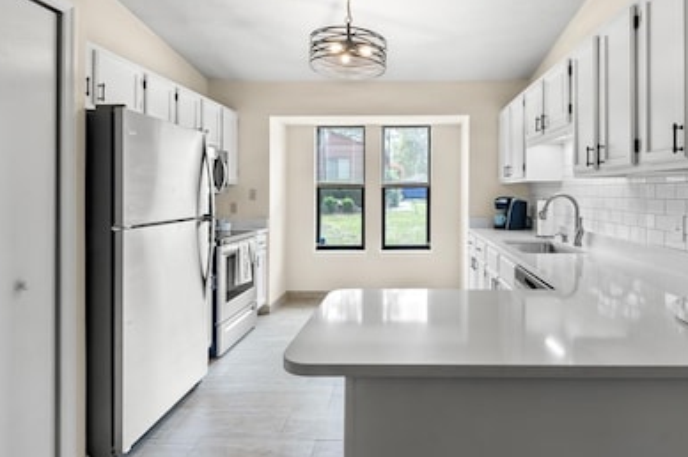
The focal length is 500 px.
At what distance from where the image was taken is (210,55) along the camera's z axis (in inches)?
180

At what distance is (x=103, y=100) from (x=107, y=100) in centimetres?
4

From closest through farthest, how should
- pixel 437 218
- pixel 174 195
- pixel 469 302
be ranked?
pixel 469 302, pixel 174 195, pixel 437 218

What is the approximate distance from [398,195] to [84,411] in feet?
14.1

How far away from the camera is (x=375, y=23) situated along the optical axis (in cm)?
372

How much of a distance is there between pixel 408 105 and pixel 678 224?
3491 millimetres

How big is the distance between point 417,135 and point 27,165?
15.3 feet

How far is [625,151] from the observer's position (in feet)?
6.37

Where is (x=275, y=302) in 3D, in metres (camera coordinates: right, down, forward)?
(-0.72, 0.79, 5.73)

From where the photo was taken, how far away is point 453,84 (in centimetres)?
517

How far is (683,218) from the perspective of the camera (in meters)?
2.08

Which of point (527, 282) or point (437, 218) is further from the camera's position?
point (437, 218)

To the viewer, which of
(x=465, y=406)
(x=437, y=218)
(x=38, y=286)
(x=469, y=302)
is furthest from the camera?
(x=437, y=218)

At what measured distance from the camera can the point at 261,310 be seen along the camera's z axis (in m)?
5.41

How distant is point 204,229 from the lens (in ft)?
10.5

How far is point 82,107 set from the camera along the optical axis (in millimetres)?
2296

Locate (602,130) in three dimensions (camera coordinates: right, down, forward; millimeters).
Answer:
(1212, -461, 2173)

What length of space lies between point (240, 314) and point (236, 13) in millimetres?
2417

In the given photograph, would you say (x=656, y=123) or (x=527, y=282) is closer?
(x=656, y=123)

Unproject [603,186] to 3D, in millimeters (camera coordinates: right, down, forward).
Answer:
(1683, -271, 3026)

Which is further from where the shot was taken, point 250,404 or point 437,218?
point 437,218

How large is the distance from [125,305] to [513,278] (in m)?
2.02

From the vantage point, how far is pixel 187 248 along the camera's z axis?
2993 mm
